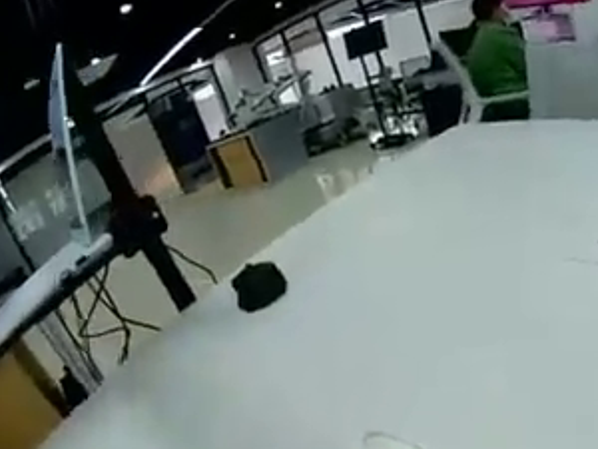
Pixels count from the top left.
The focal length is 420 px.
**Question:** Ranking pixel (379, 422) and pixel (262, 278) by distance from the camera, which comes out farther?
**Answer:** Pixel (262, 278).

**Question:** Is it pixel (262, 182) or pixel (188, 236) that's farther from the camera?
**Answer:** Pixel (262, 182).

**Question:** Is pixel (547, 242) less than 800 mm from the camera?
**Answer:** Yes.

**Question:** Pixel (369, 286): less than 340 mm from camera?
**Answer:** No.

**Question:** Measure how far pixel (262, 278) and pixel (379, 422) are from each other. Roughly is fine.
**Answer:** Roughly 267 mm.

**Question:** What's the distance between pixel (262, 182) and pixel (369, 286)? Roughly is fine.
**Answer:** Roughly 4582 mm.

